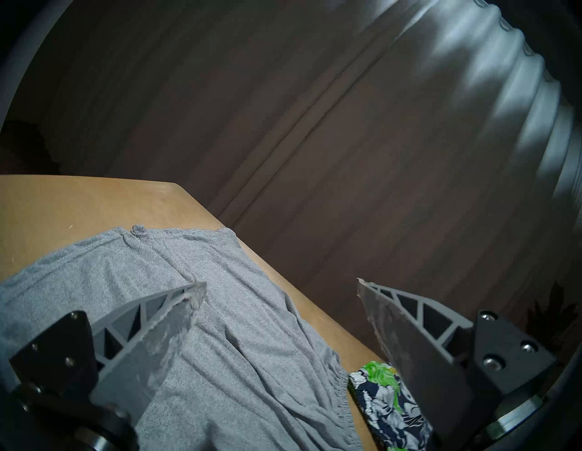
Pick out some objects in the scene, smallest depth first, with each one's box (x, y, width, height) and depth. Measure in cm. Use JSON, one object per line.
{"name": "gray cloth garment", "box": [0, 226, 362, 224], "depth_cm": 23.0}
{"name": "floral patterned folded cloth", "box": [348, 361, 84, 90], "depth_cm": 32.0}
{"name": "brown curtain", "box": [9, 0, 573, 349], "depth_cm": 97.9}

